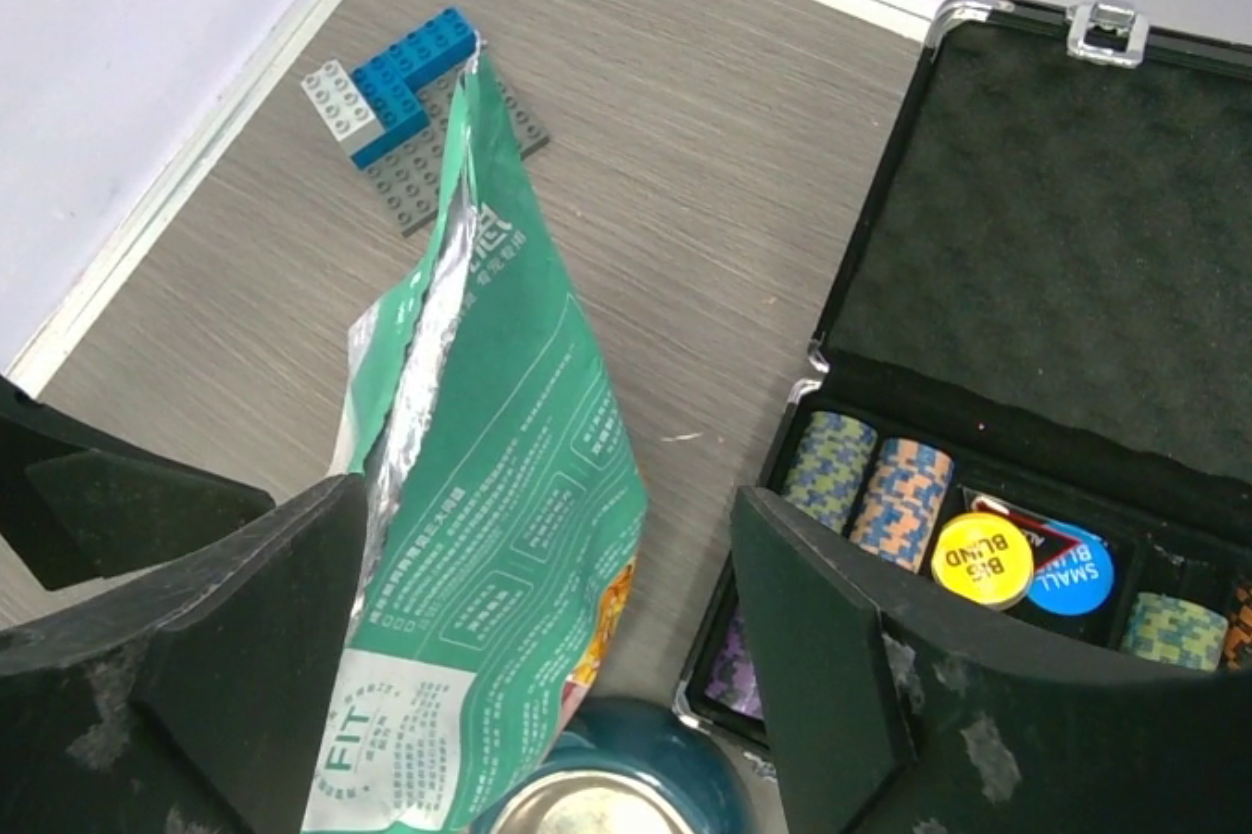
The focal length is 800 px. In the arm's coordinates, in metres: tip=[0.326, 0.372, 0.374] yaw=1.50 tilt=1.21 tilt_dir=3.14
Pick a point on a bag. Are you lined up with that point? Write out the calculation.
Bag: pixel (484, 438)
Going straight down, the gripper lands at: (655, 622)
Offset right in the picture ≈ -0.033 m
Offset up in the picture ≈ 0.035 m
Picture right, in the arm's axes = (cos(yaw), sin(yaw)) = (cos(1.50), sin(1.50)) = (0.071, 0.997)
Picture up, in the arm's axes = (-sin(yaw), cos(yaw)) = (-0.997, 0.071)
Move = offset right × picture right + offset up × picture up = -0.033 × (0.071, 0.997) + 0.035 × (-0.997, 0.071) = (-0.037, -0.030) m
Goal = tip + move = (0.326, 0.372) + (-0.037, -0.030) = (0.289, 0.342) m
Length of the move = √((-0.037)² + (-0.030)²) = 0.048 m
Lined up (within 0.02 m)? 0.048 ≥ 0.02, so no
